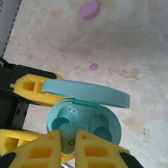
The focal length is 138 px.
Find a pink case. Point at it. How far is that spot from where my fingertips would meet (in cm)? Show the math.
Where the fingertips would meet: at (68, 137), depth ~ 9.3 cm
Pink case: at (88, 9), depth ~ 39.1 cm
Ahead = object depth - fingertip depth = 39.1 - 9.3 = 29.8 cm
Right of the fingertips ~ 6.0 cm
Down from the fingertips ~ -25.3 cm
Straight-line distance = sqrt(ahead**2 + right**2 + down**2) = sqrt(29.8**2 + 6.0**2 + (-25.3)**2) = 39.5 cm
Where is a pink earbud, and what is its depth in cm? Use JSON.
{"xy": [92, 66], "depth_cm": 37.1}
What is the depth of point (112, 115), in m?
0.103
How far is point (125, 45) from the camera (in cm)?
35.0
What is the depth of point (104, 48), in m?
0.375
